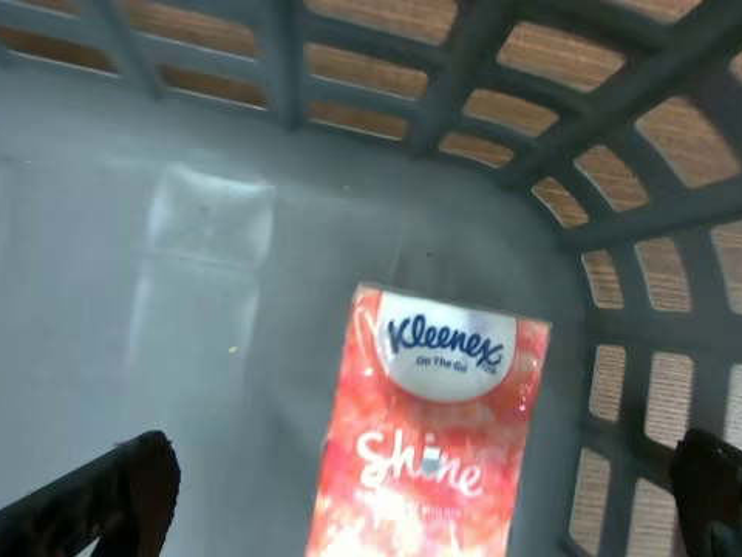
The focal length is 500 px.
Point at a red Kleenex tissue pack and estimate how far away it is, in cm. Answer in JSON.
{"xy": [435, 356], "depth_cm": 12.3}
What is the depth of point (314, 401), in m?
0.146
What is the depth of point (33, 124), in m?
0.132
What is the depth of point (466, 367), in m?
0.124
